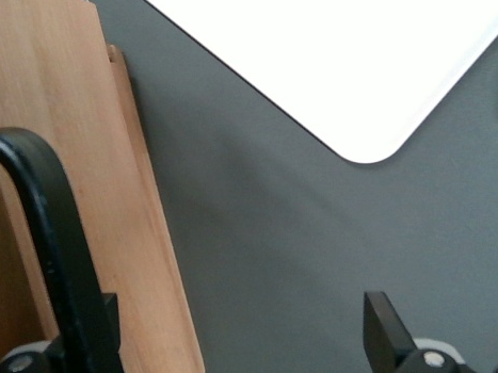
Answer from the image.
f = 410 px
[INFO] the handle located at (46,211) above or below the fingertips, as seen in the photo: above
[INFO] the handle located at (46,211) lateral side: left
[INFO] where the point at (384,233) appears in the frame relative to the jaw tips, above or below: above
